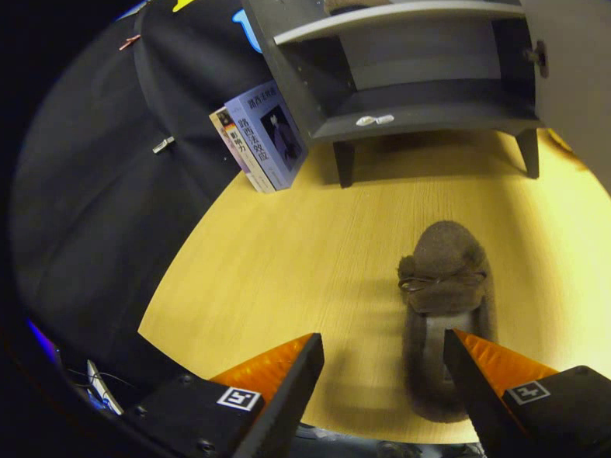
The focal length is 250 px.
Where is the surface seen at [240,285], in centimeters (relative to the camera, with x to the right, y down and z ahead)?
(-11.5, 10.6, 41.7)

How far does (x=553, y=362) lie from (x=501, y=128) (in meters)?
0.332

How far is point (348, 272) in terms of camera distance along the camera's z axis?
0.328 meters

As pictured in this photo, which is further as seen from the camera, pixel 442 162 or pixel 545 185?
pixel 442 162

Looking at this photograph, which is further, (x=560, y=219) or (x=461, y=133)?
(x=461, y=133)

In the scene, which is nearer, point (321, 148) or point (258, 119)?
point (258, 119)

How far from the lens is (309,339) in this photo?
142 millimetres

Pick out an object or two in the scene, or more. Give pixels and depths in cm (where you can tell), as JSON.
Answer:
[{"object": "brown fuzzy slipper", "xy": [445, 290], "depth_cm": 20.1}, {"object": "grey shoe cabinet", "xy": [415, 109], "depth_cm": 32.3}, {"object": "pale wood-grain table", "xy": [269, 275], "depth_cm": 39.7}, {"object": "cabinet door", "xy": [543, 58]}]

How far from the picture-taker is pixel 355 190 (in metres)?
0.441

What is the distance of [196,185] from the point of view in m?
1.011

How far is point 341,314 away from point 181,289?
393mm

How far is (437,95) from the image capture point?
34.4cm

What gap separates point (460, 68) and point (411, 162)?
0.964 ft

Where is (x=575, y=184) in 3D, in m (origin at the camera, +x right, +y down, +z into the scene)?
(0.411, -0.088, 0.222)

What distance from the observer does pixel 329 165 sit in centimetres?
54.5

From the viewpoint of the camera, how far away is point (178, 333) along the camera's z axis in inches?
16.47

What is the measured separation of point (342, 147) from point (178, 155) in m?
0.798

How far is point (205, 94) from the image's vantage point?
0.755 meters
